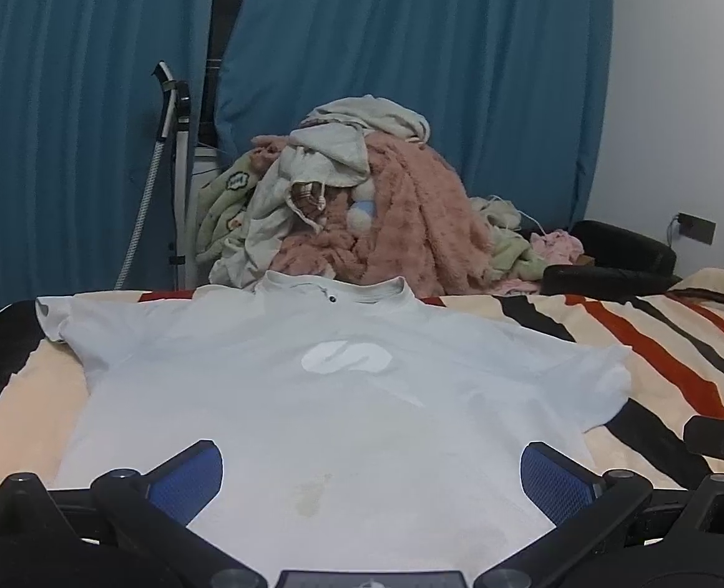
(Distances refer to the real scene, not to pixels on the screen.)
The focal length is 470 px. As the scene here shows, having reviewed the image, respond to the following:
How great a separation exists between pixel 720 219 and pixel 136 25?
2.397 m

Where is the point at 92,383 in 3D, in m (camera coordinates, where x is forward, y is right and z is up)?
(0.452, -0.302, -0.094)

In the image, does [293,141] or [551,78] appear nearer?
[293,141]

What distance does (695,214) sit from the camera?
63.17 inches

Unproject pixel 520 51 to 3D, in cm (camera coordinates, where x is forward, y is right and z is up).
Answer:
(181.4, 69.9, 111.1)

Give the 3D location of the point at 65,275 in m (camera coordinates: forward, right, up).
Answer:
(1.534, -1.142, 0.094)

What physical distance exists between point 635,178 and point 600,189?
0.219 metres

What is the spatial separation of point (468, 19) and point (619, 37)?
91.6 cm

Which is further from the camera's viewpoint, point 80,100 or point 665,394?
point 80,100

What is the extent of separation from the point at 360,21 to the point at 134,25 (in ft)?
2.743

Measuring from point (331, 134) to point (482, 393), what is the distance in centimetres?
107.5

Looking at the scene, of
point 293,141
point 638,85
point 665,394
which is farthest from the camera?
point 638,85

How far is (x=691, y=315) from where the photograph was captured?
99.8cm

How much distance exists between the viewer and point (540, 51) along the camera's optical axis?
1.844m

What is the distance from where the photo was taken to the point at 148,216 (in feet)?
5.004

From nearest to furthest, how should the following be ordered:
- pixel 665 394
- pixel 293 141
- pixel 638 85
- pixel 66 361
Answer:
pixel 66 361 < pixel 665 394 < pixel 293 141 < pixel 638 85

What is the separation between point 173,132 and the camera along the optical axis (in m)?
1.366

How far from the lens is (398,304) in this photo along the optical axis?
728mm

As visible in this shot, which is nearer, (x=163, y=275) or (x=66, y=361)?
(x=66, y=361)

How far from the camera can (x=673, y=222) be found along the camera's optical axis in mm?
1712

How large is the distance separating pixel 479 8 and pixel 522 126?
0.578m

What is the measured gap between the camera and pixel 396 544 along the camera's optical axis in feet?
0.982

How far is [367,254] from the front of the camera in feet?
4.422
